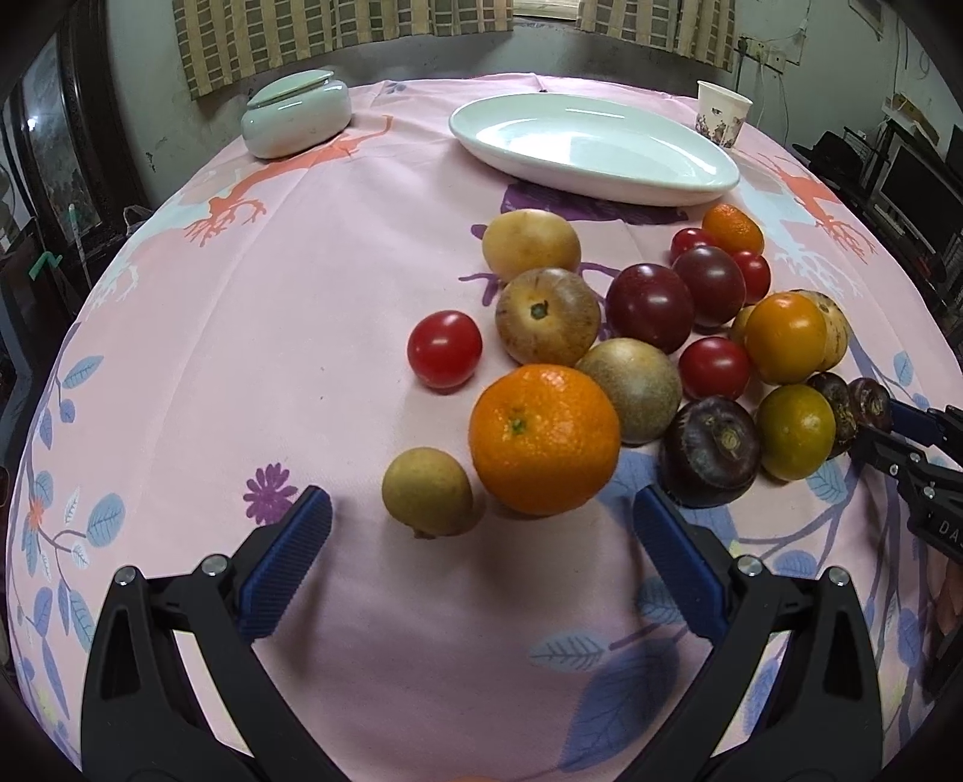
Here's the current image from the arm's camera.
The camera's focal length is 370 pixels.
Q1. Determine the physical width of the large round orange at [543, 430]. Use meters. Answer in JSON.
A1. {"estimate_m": 0.044}

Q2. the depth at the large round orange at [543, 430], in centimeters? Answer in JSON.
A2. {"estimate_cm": 9.5}

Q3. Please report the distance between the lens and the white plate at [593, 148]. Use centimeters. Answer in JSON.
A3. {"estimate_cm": 27.7}

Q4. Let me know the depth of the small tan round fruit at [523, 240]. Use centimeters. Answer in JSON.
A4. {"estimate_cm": 14.4}

